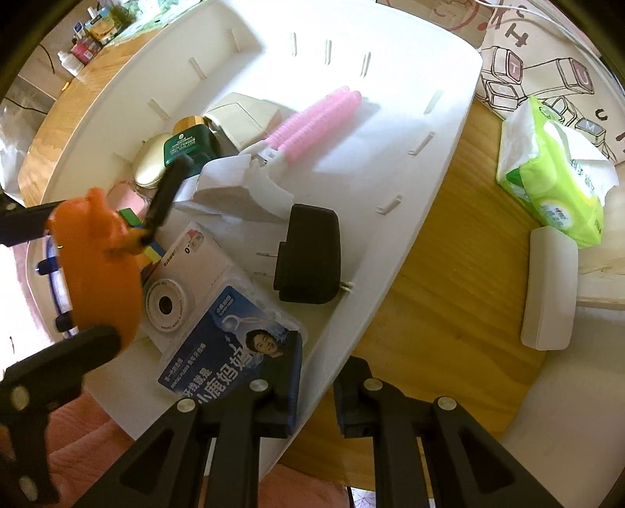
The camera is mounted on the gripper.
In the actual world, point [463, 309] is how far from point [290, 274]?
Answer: The distance separating point [463, 309] and point [290, 274] is roughly 0.137 metres.
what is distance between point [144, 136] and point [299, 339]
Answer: A string stretched from point [144, 136] to point [299, 339] would measure 0.227 metres.
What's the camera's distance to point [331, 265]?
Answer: The z-distance from the camera to point [331, 265] is 0.141 metres.
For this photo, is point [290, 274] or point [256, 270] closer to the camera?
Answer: Between point [256, 270] and point [290, 274], the nearer to the camera turns out to be point [290, 274].
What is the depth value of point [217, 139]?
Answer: The camera sees point [217, 139] at a depth of 0.148 metres.
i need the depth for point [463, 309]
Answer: The estimated depth of point [463, 309] from the camera is 0.167 metres.
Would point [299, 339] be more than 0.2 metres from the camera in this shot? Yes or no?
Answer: No
